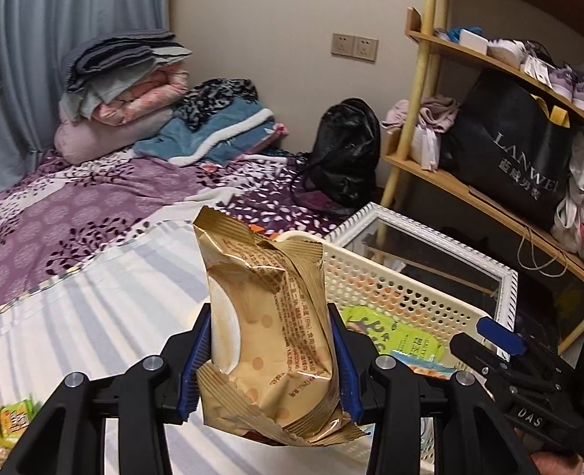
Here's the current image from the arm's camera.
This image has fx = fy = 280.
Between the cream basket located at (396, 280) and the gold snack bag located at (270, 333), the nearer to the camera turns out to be the gold snack bag.
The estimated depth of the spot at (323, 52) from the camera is 0.840 m.
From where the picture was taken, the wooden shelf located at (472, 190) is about 0.544 m away.
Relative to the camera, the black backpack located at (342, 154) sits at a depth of 0.746 m.
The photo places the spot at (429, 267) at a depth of 0.503 m.
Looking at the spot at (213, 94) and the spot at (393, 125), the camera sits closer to the spot at (393, 125).
